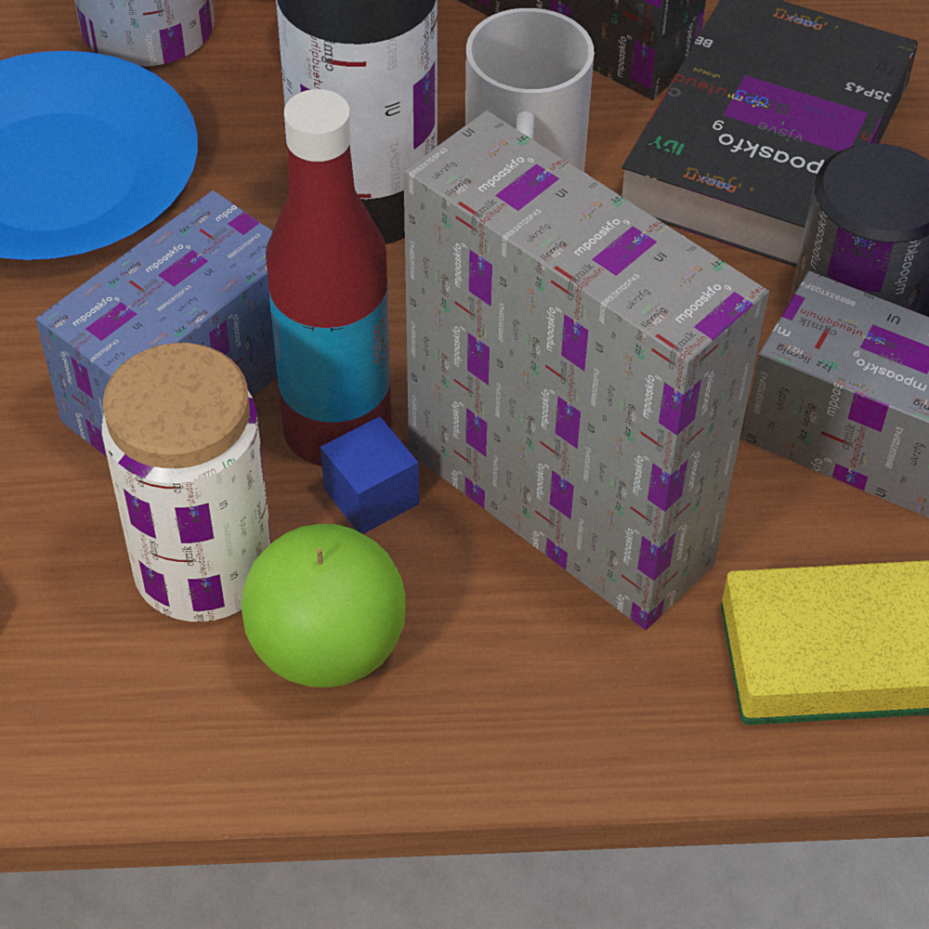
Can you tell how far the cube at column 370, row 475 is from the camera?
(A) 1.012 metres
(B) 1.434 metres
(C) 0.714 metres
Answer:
A
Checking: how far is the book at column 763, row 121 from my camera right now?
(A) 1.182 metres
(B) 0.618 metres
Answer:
A
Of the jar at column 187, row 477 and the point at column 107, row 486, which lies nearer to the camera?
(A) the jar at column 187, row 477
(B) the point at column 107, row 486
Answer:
A
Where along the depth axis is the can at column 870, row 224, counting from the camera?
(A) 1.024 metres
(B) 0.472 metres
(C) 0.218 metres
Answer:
A
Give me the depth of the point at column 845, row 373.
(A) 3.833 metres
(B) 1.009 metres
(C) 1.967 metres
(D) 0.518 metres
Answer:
B
